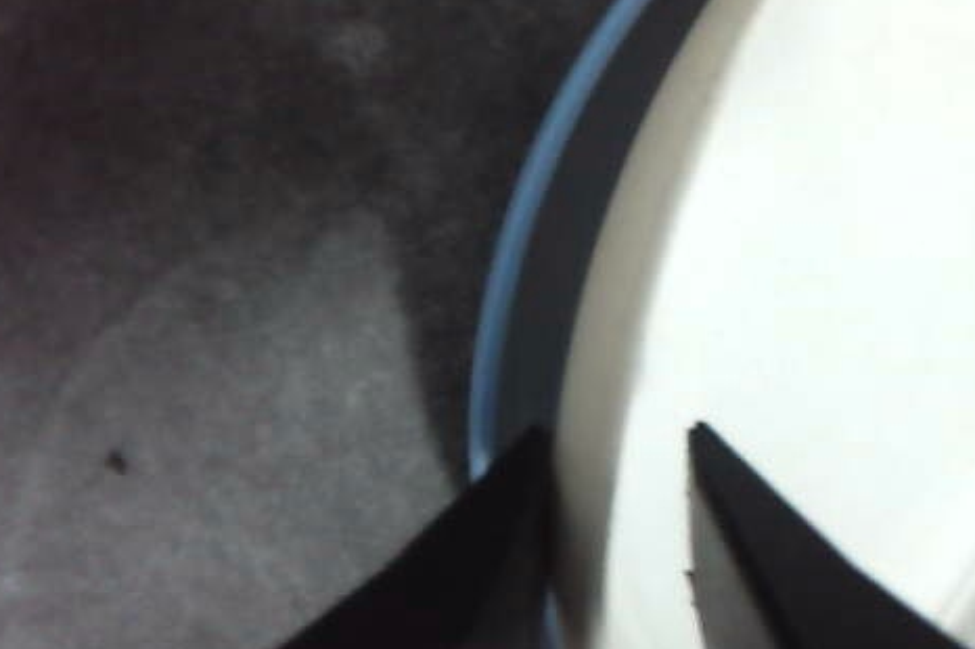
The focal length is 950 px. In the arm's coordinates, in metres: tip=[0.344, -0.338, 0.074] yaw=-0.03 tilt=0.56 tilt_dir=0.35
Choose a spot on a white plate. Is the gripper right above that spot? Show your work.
White plate: at (907, 243)
Where the gripper would land: (493, 362)
Error right in the picture ≈ 0.084 m
Error up in the picture ≈ 0.014 m
Picture right, in the arm's axes = (cos(yaw), sin(yaw)) = (cos(-0.03), sin(-0.03)) = (1.000, -0.030)
Picture up, in the arm's axes = (-sin(yaw), cos(yaw)) = (0.030, 1.000)
Move = error right × picture right + error up × picture up = 0.084 × (1.000, -0.030) + 0.014 × (0.030, 1.000) = (0.084, 0.011) m
New position = tip + move = (0.344, -0.338) + (0.084, 0.011) = (0.428, -0.327) m
Distance to move = √(0.084² + 0.011²) = 0.085 m
Lined up (within 0.02 m)? 0.085 ≥ 0.02, so no
